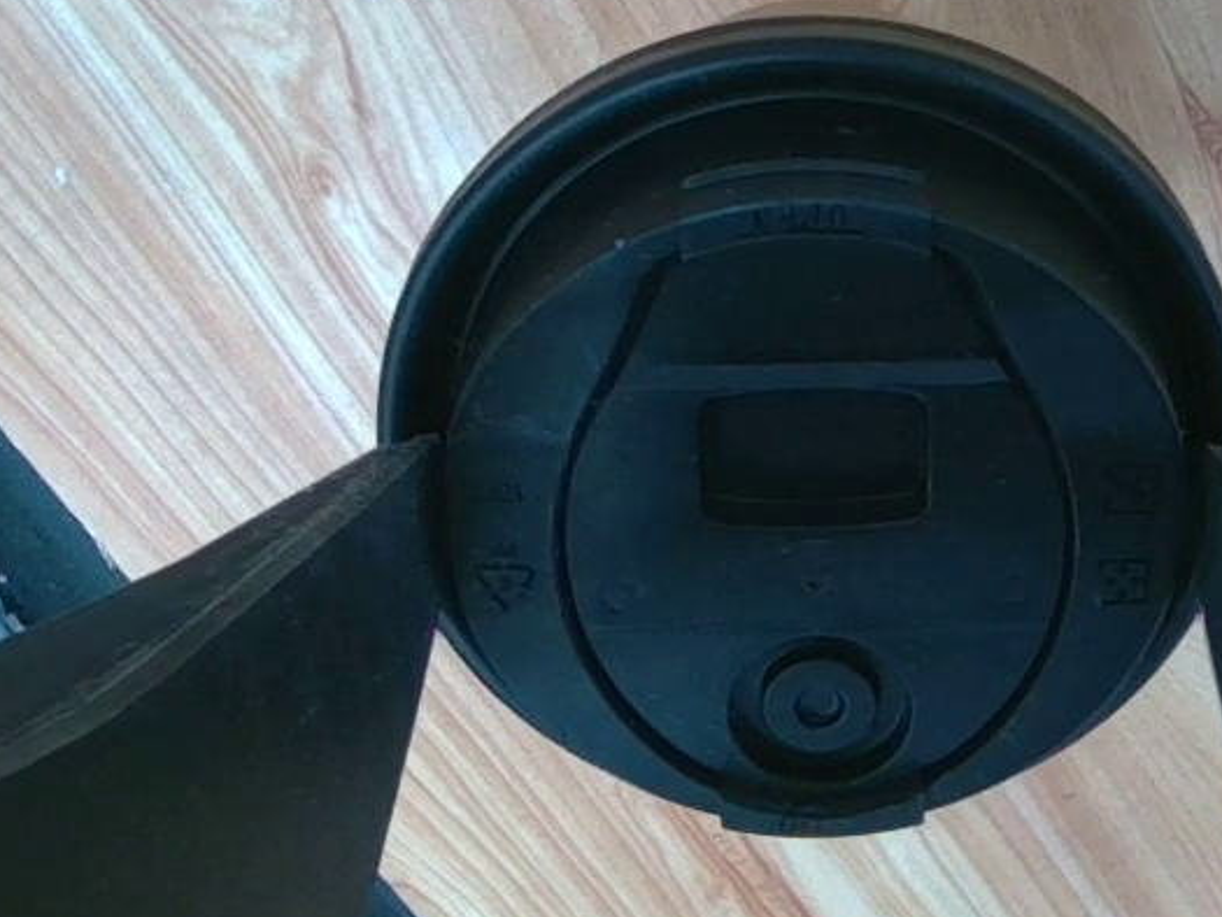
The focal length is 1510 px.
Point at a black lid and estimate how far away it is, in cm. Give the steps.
Position in the image: (811, 357)
Opposite edges: (446, 540), (1221, 296)
Span in the image = sqrt((1221 - 446)^2 + (540 - 296)^2) = 813 px
True span: about 7.8 cm
Depth = focal length * true span / span in the image = 1510 * 7.8 / 813 = 14.5 cm
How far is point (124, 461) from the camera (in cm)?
25.7
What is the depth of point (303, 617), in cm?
11.0
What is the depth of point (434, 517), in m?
0.144
